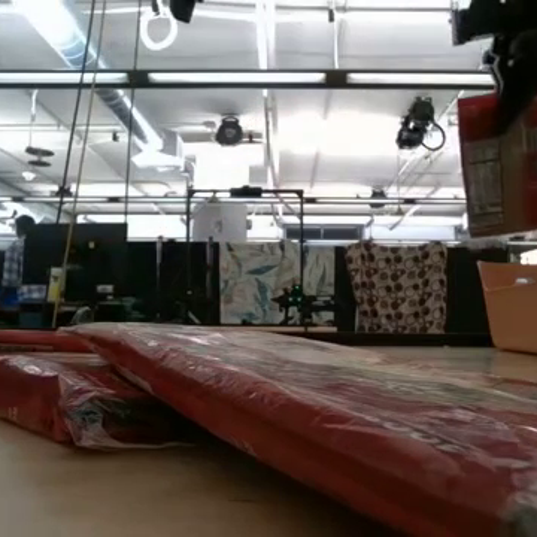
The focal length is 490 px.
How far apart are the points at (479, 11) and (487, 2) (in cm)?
1.0
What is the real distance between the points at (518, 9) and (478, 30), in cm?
4.1
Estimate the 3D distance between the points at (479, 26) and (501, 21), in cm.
2.8
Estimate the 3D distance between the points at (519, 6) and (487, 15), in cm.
3.8
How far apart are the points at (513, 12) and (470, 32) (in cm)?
4.3
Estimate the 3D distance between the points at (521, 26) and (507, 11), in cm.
2.1
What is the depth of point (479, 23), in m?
0.501
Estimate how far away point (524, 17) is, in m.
0.506
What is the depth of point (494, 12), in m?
0.496
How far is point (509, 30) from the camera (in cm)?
50.9
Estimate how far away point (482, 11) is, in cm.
49.7
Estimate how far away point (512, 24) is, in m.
0.507
